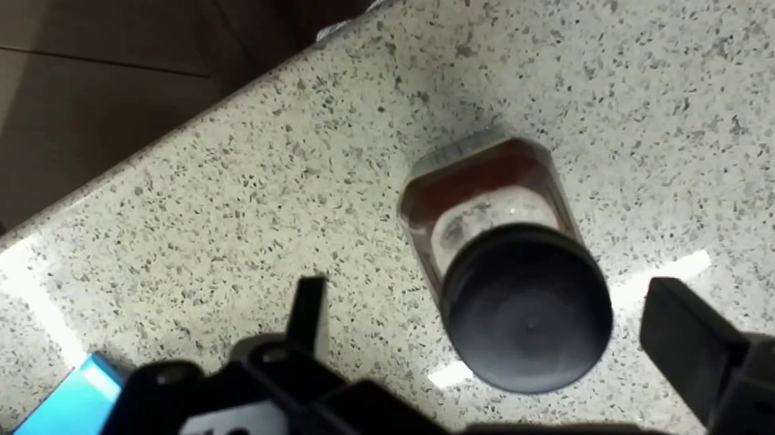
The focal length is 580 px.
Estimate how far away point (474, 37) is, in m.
0.326
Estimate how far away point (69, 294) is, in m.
0.382
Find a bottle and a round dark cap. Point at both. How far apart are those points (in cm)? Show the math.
Bottle: pixel (515, 281), depth: about 13.7 cm
Round dark cap: pixel (526, 311), depth: about 13.7 cm
Offset in the image plane: about 0.8 cm
Depth offset = 13.7 - 13.7 = 0.0 cm
Total distance = sqrt(offset in the image plane^2 + depth offset^2) = sqrt(0.8^2 + 0.0^2) = 0.8 cm
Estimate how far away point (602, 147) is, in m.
0.332
